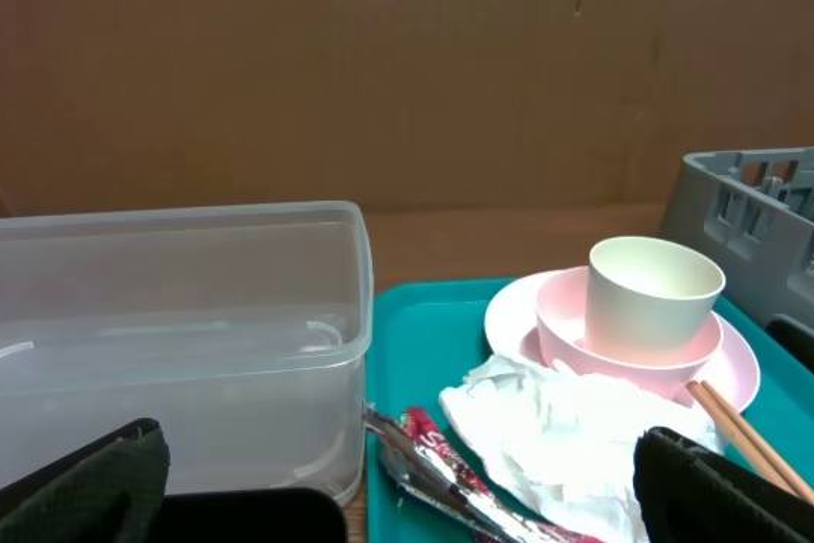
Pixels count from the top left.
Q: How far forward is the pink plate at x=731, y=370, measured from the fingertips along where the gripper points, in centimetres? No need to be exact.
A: 20 centimetres
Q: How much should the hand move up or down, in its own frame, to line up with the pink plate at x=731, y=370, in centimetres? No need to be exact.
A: Down by 14 centimetres
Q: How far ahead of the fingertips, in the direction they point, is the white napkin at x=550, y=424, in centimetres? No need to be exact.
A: 13 centimetres
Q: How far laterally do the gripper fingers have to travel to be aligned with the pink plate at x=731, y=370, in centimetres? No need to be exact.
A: Right by 23 centimetres
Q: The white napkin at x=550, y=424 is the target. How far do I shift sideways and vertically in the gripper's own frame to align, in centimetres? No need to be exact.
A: Right by 8 centimetres / down by 11 centimetres
